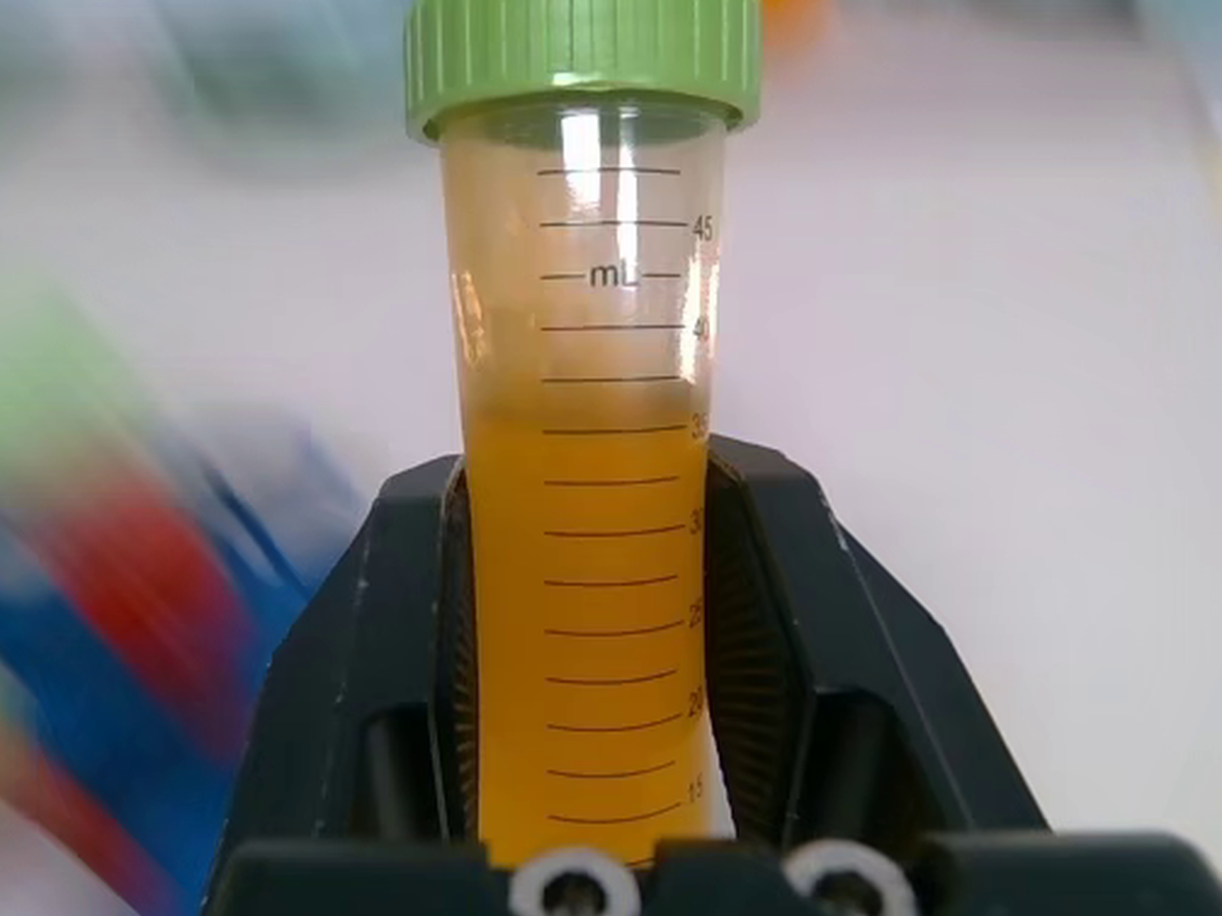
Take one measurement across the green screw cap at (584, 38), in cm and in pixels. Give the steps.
Real size ~ 3.1 cm
Opposite edges: (406, 46), (760, 32)
Size in the image = sqrt((760 - 406)**2 + (46 - 32)**2) = 354 px
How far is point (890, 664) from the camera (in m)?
0.067
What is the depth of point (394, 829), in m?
0.064
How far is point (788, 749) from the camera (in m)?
0.068
